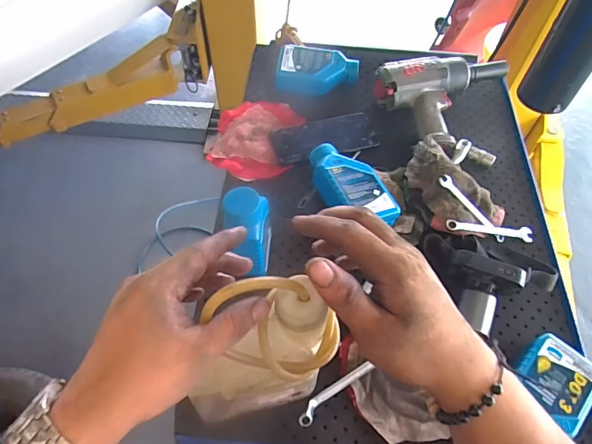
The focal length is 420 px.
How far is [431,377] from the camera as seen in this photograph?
26.1 centimetres

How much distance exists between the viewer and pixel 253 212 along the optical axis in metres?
0.452

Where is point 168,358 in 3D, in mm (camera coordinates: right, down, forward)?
(-76, 81, 248)

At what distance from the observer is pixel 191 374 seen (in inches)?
9.98

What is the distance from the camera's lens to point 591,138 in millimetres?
2007

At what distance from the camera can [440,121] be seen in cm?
66.6

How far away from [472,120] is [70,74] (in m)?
2.117

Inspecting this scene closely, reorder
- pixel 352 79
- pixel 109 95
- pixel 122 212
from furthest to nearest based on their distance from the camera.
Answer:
1. pixel 122 212
2. pixel 109 95
3. pixel 352 79

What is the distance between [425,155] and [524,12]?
1257 millimetres

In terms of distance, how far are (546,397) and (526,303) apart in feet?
0.432

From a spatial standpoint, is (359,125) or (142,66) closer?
(359,125)

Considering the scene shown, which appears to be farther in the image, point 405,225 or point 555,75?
point 555,75

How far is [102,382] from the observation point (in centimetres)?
24.0

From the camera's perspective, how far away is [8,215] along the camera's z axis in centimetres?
163.8

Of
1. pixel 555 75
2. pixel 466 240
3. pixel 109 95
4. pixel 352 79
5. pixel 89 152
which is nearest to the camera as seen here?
pixel 466 240

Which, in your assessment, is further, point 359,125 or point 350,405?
point 359,125

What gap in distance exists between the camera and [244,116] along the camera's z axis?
70.4 centimetres

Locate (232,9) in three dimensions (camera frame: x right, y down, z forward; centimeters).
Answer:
(-21.9, -73.4, 145.2)

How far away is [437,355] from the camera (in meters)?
0.260

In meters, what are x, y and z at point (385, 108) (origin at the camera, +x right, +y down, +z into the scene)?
(0.152, -0.194, 0.716)

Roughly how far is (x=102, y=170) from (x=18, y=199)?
346 mm

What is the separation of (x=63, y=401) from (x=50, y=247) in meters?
1.811

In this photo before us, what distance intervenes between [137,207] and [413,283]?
6.505 ft
